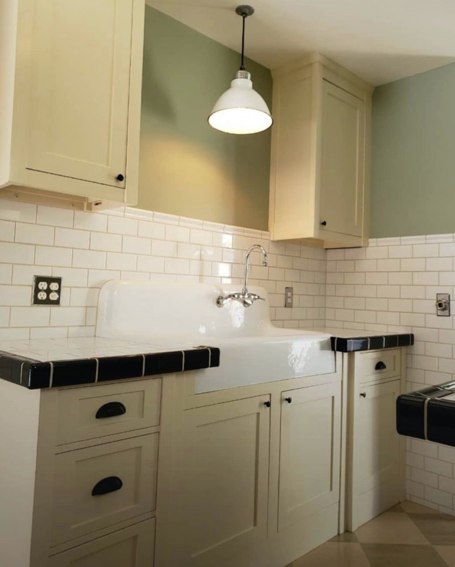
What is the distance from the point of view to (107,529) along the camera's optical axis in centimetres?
142

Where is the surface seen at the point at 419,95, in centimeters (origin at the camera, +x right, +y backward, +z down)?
(116, -296, -114)

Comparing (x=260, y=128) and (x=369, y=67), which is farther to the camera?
(x=369, y=67)

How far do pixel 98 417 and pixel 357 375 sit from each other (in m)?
1.46

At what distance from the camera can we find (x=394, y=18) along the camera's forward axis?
7.89 ft

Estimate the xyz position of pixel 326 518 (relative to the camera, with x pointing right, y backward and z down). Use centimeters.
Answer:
(47, -231, 111)

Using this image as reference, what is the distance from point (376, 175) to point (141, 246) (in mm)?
1702

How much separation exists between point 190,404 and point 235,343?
0.97 feet

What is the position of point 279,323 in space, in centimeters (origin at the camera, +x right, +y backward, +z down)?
(32, -297, 24)

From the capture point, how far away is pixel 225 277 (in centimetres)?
268

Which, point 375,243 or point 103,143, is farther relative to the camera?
point 375,243

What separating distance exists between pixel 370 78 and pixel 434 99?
1.36ft

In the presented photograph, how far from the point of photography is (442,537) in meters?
2.41

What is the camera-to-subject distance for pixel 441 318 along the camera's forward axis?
278cm

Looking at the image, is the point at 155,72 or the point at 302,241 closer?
the point at 155,72

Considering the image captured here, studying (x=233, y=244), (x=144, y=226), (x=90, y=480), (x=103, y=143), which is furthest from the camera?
(x=233, y=244)

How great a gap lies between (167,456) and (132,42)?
1.54m

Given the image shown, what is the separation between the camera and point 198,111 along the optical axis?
260 centimetres

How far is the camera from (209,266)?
2596 mm

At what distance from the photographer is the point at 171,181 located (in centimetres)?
245

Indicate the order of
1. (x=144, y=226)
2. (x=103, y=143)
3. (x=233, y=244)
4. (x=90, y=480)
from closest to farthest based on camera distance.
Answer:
(x=90, y=480)
(x=103, y=143)
(x=144, y=226)
(x=233, y=244)

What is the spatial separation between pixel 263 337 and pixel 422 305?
1.29m

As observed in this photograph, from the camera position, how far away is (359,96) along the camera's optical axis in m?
3.09
